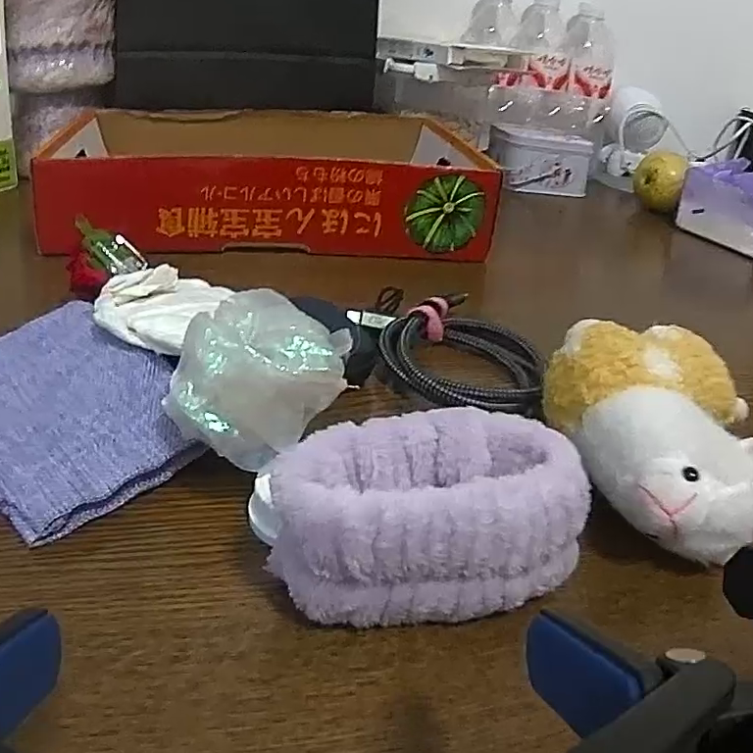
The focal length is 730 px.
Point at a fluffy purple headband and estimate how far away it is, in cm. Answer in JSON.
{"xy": [437, 513], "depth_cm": 19.8}
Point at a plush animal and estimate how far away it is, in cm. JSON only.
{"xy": [644, 406], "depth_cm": 25.4}
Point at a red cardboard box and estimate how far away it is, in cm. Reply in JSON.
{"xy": [367, 185], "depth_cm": 47.0}
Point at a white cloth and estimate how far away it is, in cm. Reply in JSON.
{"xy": [149, 309], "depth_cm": 30.9}
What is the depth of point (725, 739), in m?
0.079
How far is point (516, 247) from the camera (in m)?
0.555
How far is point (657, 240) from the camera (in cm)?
61.9
